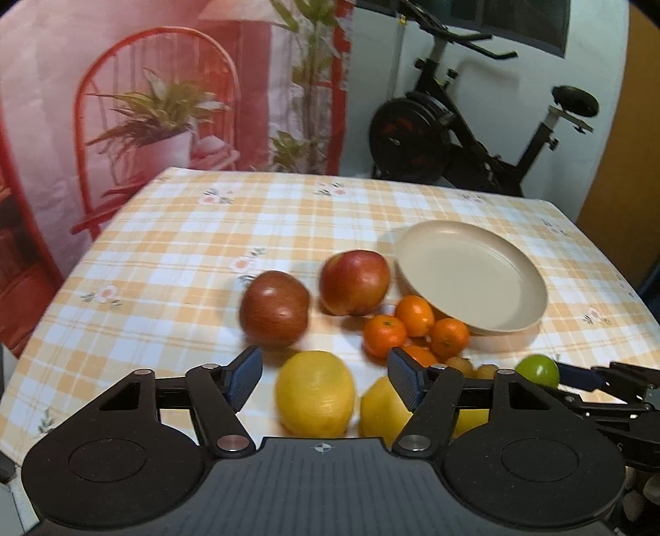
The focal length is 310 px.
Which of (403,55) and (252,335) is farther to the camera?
(403,55)

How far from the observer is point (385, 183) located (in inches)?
21.26

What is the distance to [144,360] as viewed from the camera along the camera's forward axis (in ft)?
0.769

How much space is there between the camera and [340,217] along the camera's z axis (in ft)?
1.398

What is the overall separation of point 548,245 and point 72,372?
2.208 ft

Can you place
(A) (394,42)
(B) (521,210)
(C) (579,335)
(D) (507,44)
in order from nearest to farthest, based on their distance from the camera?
(C) (579,335) → (B) (521,210) → (D) (507,44) → (A) (394,42)

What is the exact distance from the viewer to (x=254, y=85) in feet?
2.160

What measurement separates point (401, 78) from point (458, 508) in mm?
1876

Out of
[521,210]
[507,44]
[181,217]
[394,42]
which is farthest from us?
[394,42]

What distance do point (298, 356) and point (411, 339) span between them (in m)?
0.119

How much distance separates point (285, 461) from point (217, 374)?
5.1cm

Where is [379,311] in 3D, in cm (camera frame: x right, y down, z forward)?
(5.6, 3.2, 29.9)

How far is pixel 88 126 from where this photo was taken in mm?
384

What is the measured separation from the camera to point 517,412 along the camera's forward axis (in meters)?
0.063

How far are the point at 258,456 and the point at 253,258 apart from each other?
30.7cm

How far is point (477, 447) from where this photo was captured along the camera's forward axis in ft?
0.174

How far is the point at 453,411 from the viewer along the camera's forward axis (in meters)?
0.071

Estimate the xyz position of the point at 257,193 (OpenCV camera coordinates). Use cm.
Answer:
(-10.5, -13.6, 47.2)

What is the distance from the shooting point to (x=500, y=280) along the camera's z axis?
33.7 cm

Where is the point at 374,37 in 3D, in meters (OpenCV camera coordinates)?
(0.268, -1.264, 1.228)

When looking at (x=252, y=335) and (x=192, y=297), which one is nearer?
(x=252, y=335)

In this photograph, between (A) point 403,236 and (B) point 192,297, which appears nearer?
(B) point 192,297

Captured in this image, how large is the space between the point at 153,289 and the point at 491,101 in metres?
1.589
